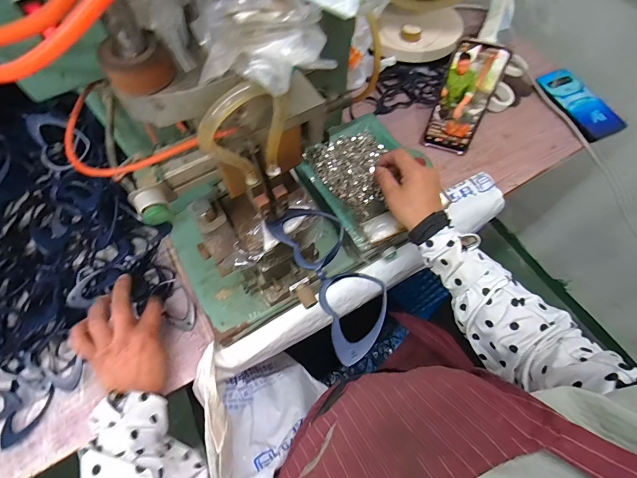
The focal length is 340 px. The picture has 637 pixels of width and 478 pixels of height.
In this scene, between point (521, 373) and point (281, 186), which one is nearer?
point (281, 186)

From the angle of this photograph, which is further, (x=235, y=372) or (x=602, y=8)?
(x=602, y=8)

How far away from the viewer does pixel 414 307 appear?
112.2cm

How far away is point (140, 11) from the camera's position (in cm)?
17.3

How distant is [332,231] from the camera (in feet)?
1.588

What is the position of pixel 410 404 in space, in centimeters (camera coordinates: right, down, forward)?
(7.6, 13.7, 29.6)

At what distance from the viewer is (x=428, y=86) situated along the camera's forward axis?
25.40 inches

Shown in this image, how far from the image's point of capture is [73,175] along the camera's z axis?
41.0cm

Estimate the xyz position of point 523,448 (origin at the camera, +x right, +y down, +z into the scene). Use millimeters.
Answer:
(130, 133, 230)

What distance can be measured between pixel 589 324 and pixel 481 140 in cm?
102.6

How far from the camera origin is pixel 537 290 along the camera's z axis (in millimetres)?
1345

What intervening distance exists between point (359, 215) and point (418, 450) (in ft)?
0.950

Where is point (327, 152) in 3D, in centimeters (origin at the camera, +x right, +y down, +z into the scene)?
(1.2, -13.0, 50.6)

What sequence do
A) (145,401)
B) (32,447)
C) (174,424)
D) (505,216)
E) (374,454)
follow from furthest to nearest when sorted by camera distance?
(505,216), (174,424), (32,447), (145,401), (374,454)

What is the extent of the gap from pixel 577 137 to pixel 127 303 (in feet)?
2.495

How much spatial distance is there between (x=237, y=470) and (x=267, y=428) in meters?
0.078

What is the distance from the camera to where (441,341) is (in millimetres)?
618

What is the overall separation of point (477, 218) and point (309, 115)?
0.422 metres

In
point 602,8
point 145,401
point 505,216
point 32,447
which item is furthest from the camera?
point 505,216

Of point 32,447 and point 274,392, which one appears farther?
point 274,392

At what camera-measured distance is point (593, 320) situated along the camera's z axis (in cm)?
122.8

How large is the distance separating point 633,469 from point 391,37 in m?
0.670

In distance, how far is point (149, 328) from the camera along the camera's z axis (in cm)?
39.8
